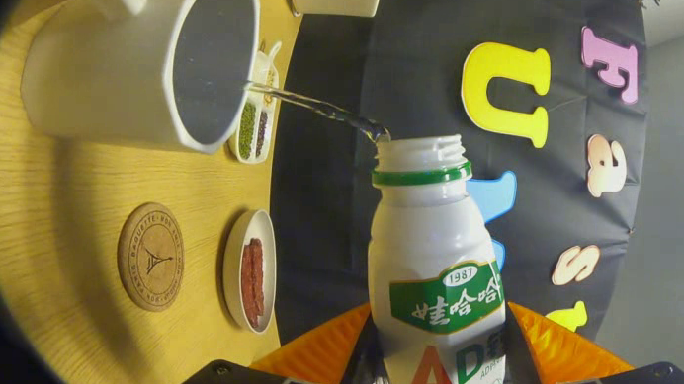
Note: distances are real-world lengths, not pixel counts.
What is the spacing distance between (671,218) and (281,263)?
2.203 m

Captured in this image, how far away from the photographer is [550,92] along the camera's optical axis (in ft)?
2.720

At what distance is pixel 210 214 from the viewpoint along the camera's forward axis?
362 millimetres

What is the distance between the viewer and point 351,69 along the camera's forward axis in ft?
2.633

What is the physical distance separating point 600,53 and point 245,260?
4.328ft

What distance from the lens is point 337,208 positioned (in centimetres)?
85.8

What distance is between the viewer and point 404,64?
80.5cm

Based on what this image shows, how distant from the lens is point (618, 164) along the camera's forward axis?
34.50 inches

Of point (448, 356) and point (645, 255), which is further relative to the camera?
point (645, 255)

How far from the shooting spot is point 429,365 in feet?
0.345

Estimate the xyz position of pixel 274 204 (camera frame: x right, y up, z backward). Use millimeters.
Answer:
(-182, -39, -849)

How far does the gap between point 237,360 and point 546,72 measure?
1162mm

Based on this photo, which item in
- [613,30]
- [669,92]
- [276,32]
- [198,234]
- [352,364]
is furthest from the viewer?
[669,92]

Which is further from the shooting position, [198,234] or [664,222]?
[664,222]

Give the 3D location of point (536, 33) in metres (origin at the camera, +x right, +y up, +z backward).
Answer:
(0.588, 0.608, -0.795)

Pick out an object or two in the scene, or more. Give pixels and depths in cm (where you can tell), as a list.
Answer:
- white bottle (437, 285): 10.0 cm
- thin stream (320, 106)
- wooden table (103, 325)
- white cup (142, 58)
- small dish (250, 270): 42.0 cm
- round wooden coaster (150, 257)

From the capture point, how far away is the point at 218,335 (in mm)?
352

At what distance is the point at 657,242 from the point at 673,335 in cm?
78.5
